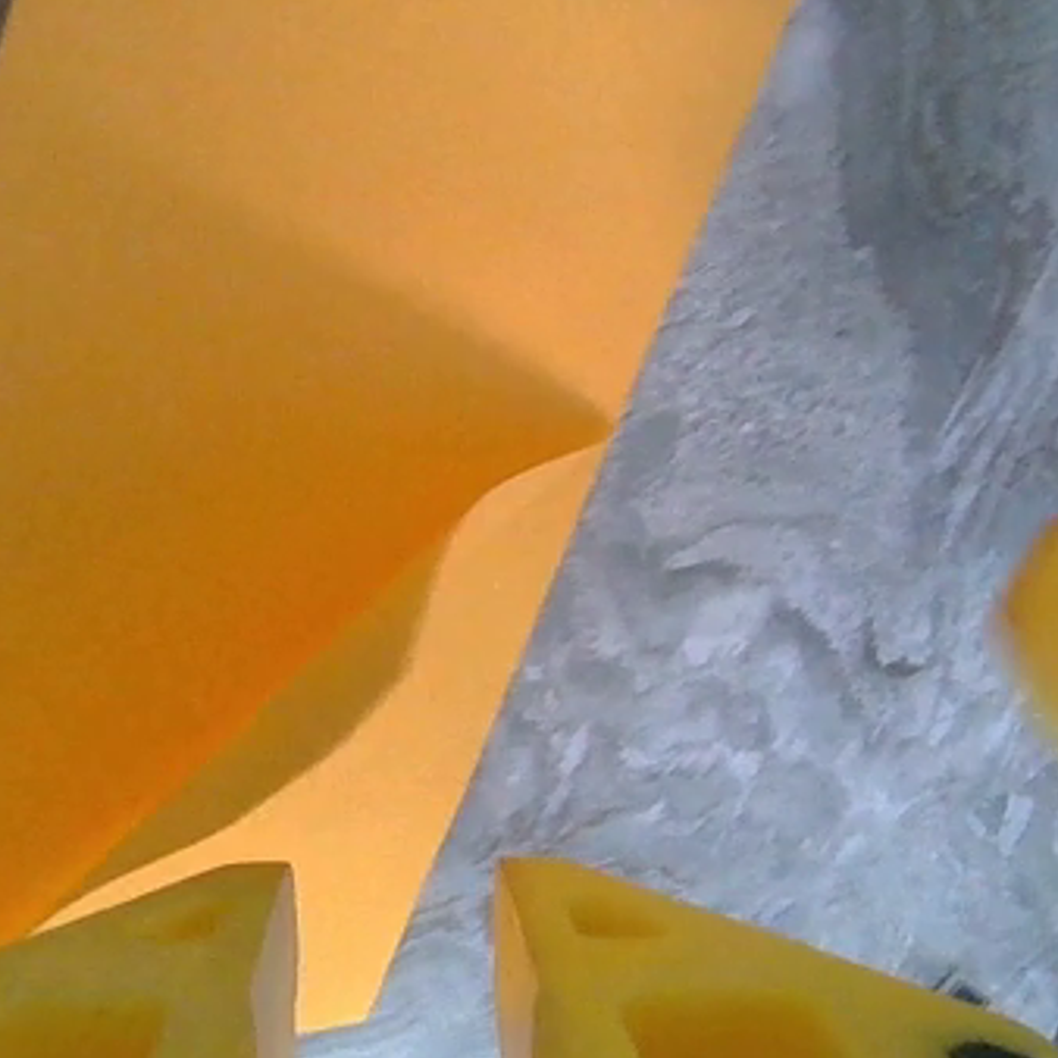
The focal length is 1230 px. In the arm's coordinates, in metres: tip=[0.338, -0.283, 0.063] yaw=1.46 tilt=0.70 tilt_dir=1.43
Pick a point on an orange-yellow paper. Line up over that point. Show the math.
Orange-yellow paper: pixel (402, 7)
Spot straight below the gripper: (96, 654)
Gap right in the image ≈ 0.039 m
Gap up in the image ≈ 0.059 m
Image right, in the arm's axes = (cos(yaw), sin(yaw)) = (cos(1.46), sin(1.46)) = (0.111, 0.994)
Image up, in the arm's axes = (-sin(yaw), cos(yaw)) = (-0.994, 0.111)
Move = gap right × image right + gap up × image up = 0.039 × (0.111, 0.994) + 0.059 × (-0.994, 0.111) = (-0.054, 0.045) m
Target = tip + move = (0.338, -0.283) + (-0.054, 0.045) = (0.284, -0.238) m
Length of the move = √((-0.054)² + 0.045²) = 0.070 m
Lined up to begin with (within 0.02 m)? 0.070 ≥ 0.02, so no
